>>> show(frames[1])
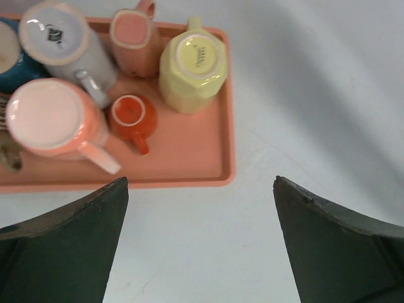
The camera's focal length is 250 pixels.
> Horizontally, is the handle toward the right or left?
left
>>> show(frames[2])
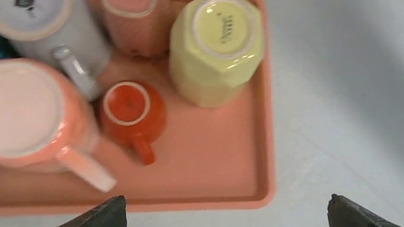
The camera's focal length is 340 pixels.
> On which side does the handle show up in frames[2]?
left
